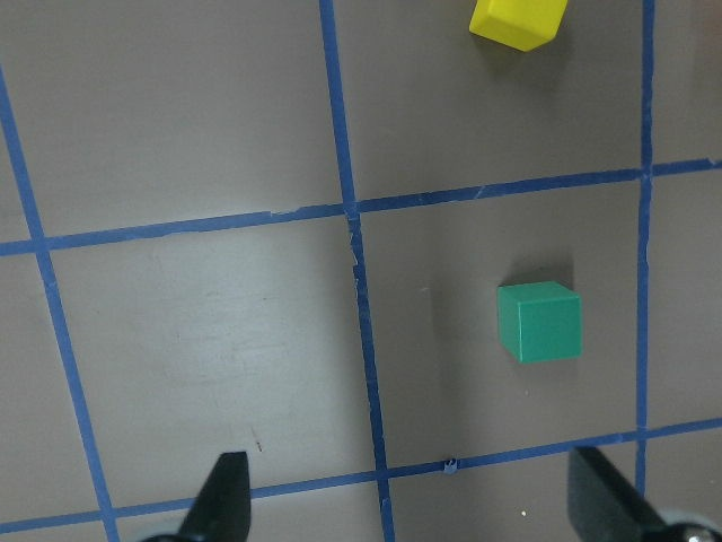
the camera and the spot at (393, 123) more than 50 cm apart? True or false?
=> false
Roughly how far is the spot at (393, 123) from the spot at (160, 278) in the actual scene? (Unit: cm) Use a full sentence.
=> The segment joining the spot at (393, 123) and the spot at (160, 278) has a length of 21.6 cm.
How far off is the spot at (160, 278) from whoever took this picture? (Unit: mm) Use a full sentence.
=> The spot at (160, 278) has a depth from the camera of 409 mm.
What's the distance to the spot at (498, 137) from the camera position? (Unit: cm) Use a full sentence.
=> From the lens, the spot at (498, 137) is about 40.7 cm away.
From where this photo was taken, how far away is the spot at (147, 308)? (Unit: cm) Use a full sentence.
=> The spot at (147, 308) is at a depth of 41.4 cm.
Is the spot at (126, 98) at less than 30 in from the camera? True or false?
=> true
